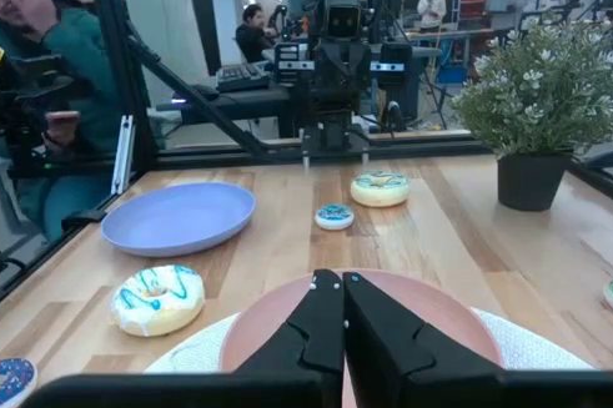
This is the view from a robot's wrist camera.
What would you say the width of the cream donut seen at column 157, row 300 is?

7.8 centimeters

Checking: how far is the pink plate seen at column 438, row 308 from the cream donut seen at column 157, row 300?

23.7 centimeters

